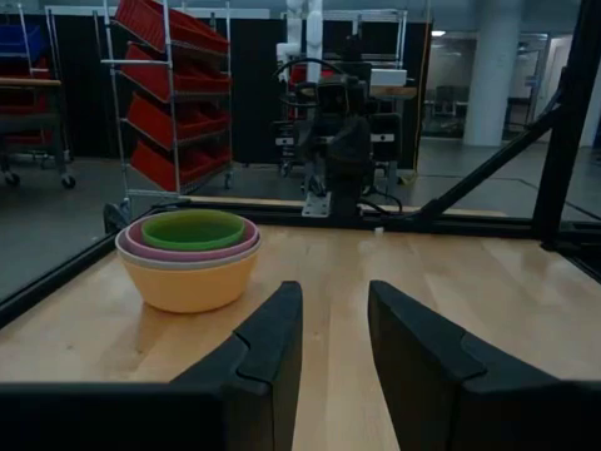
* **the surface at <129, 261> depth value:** 0.436 m
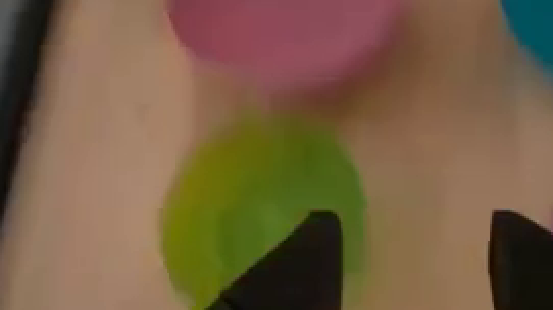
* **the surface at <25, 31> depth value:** 0.503 m
